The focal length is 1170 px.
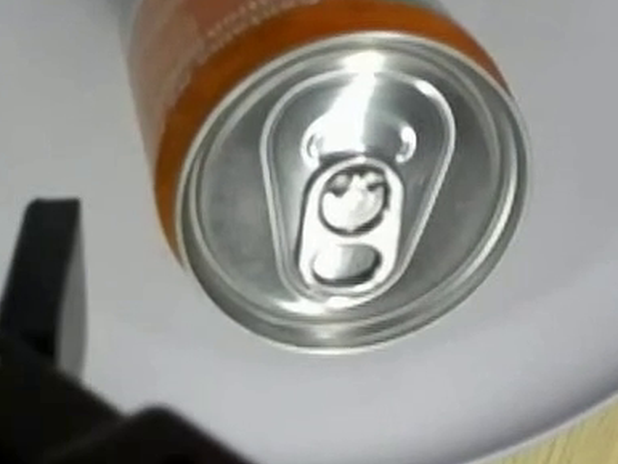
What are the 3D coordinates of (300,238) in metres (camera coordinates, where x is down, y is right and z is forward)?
(0.001, -0.001, 0.177)

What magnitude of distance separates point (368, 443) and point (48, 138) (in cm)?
13.3

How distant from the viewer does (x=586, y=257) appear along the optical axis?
33.2cm

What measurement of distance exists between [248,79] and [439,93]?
0.029m

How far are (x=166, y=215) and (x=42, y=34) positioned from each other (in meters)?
0.100

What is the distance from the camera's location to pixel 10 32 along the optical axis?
25.5 cm

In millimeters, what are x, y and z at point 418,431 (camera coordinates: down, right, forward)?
(56, 30, 346)

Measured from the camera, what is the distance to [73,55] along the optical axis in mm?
262

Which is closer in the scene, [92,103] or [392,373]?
[92,103]

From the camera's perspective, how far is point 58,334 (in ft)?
0.403

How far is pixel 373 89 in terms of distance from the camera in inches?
6.60

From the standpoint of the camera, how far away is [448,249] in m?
0.186

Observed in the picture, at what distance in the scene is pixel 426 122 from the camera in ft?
0.565

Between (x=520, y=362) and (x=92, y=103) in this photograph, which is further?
(x=520, y=362)

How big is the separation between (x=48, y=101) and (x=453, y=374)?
0.144m

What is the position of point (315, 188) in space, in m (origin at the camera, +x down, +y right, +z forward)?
(-0.006, 0.001, 0.172)

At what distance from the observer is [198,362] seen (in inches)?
12.48

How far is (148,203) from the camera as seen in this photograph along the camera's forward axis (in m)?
0.288

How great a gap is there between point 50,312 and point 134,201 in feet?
0.536

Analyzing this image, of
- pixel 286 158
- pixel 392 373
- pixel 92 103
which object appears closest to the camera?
pixel 286 158

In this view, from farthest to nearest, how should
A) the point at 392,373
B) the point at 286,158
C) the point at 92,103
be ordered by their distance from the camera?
the point at 392,373 > the point at 92,103 > the point at 286,158

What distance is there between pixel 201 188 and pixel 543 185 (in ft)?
0.541
